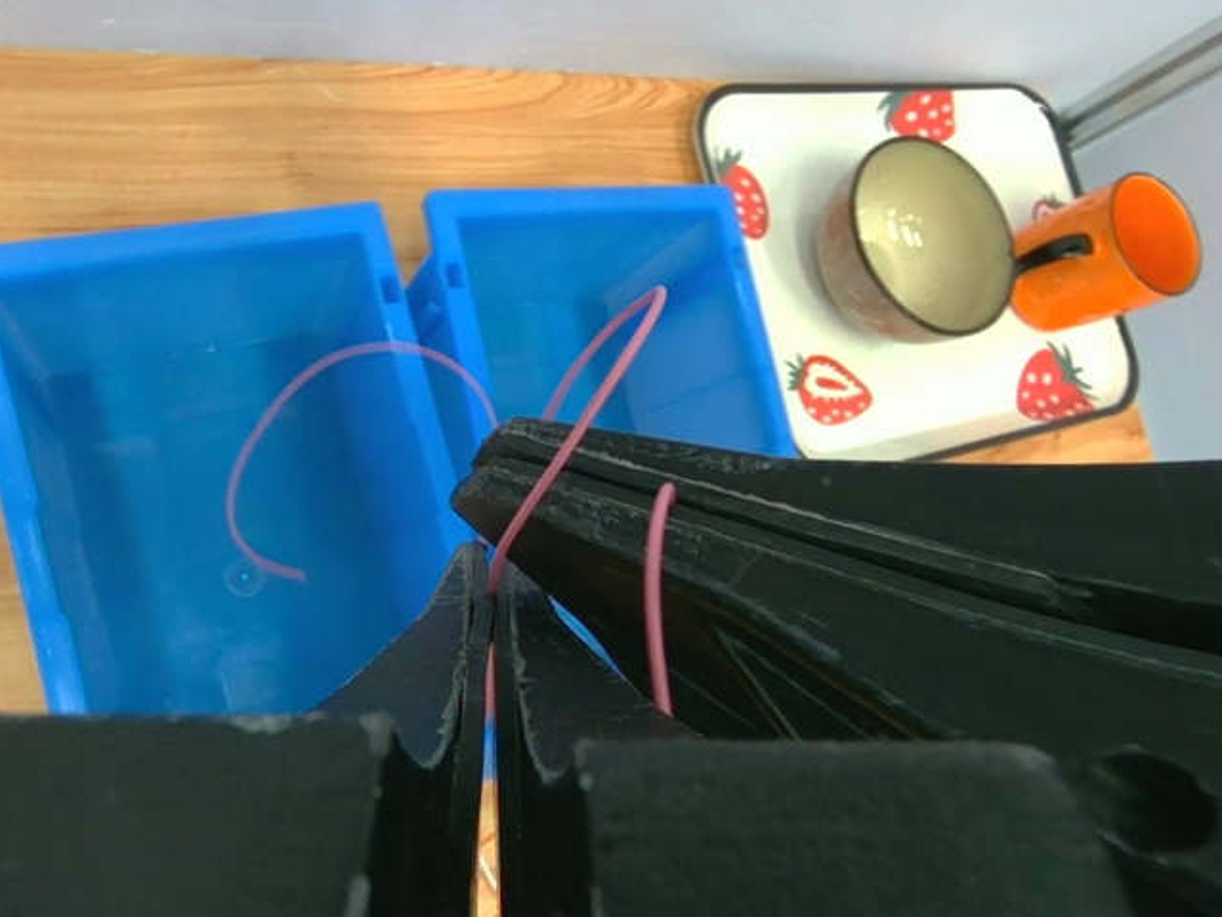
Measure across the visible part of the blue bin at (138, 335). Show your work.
Real size ≈ 14.8 cm
Edge pixels: (4, 512), (433, 402)
Size in the image = √((433 − 4)² + (512 − 402)²) = 443 px
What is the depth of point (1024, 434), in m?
0.567
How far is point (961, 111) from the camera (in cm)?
61.4
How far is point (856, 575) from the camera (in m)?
0.088
